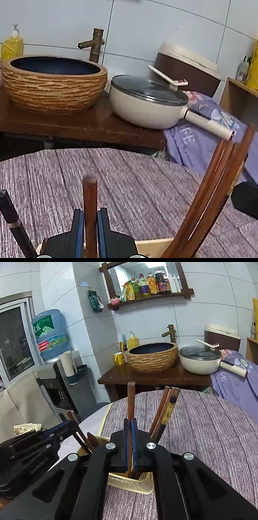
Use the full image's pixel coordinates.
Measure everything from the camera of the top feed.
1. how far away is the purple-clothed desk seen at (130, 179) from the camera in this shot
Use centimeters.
Roughly 53.8 centimeters.
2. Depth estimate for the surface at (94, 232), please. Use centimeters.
Roughly 11.2 centimeters.
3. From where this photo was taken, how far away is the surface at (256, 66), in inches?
Roughly 42.3 inches.
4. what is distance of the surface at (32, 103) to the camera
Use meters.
Roughly 0.712 meters.
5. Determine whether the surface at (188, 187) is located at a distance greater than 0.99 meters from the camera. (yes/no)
No.
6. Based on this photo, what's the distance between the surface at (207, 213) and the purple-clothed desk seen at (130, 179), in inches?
Roughly 13.8 inches.
